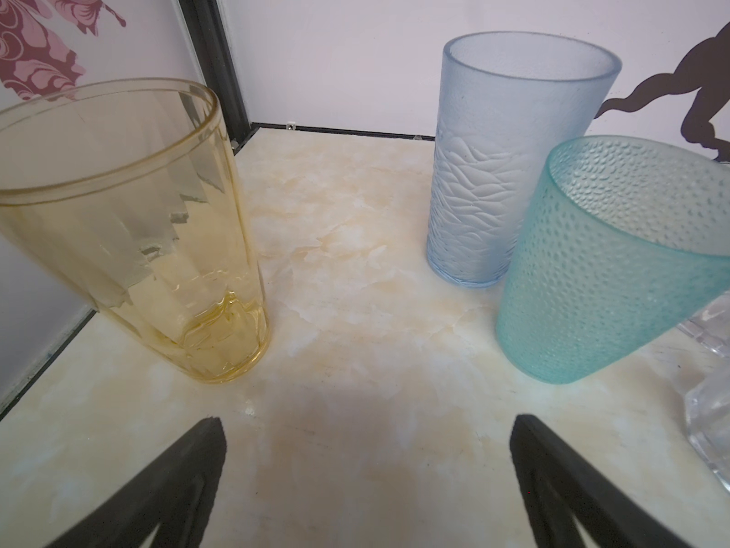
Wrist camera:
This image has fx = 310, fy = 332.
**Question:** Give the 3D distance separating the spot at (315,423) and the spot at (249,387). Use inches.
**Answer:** 1.8 inches

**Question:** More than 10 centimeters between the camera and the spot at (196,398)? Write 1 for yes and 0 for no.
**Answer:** 1

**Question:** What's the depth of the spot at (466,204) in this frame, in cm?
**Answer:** 18.5 centimeters

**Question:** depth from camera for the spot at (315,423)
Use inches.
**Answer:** 6.9 inches

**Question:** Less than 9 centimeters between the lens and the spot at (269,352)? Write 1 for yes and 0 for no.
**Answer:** 0

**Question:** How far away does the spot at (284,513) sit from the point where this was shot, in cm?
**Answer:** 15.1 centimeters

